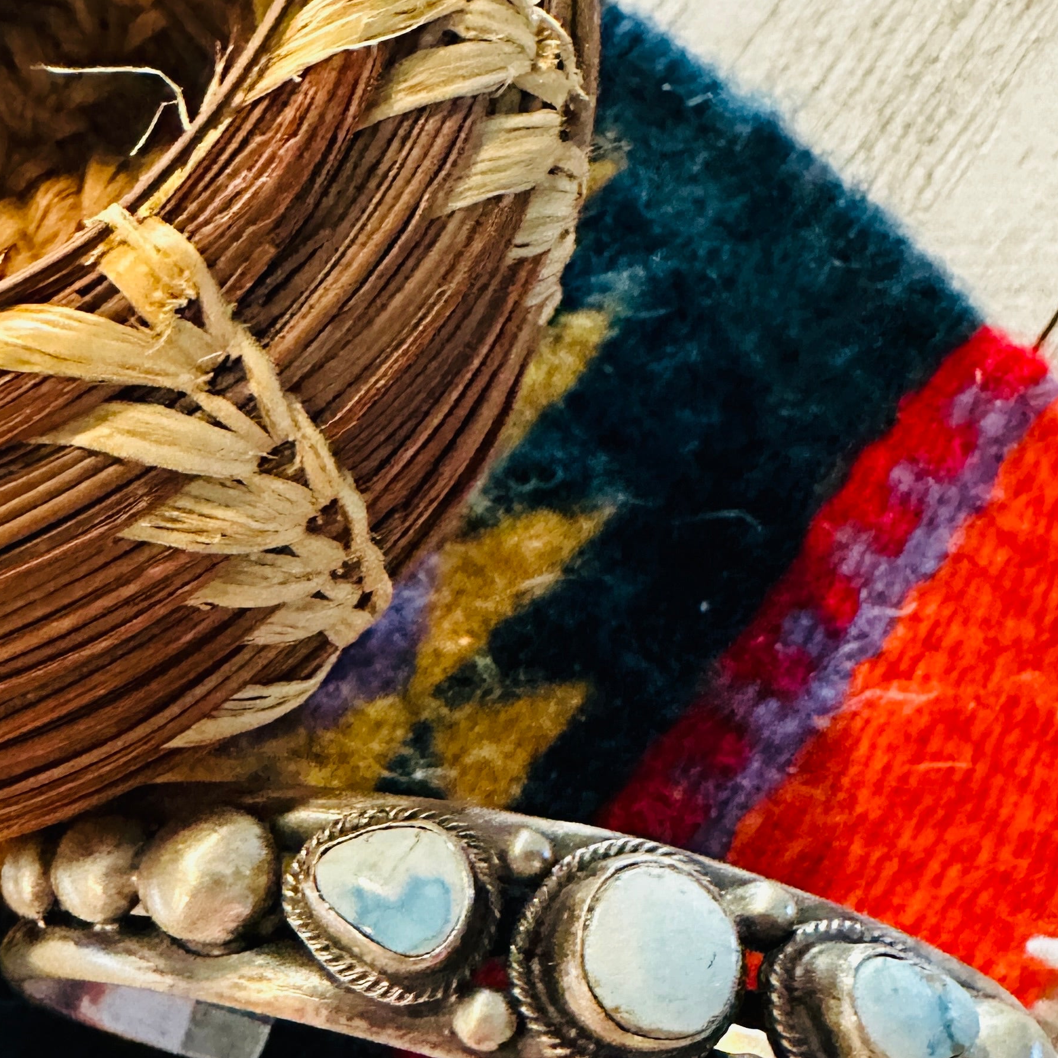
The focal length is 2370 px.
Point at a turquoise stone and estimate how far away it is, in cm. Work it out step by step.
Location: (661, 951)
Endpoints: (625, 865), (694, 1038)
Span in pixels = √((694 - 625)² + (1038 - 865)²) = 186 px
True span ≈ 1.0 cm
Depth = focal length · true span / span in pixels = 2370 · 1.0 / 186 = 12.7 cm
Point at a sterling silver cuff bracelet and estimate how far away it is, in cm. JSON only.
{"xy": [556, 983], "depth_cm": 13.4}
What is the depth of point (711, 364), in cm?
18.8
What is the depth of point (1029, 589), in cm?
18.7
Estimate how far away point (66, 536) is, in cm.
11.1
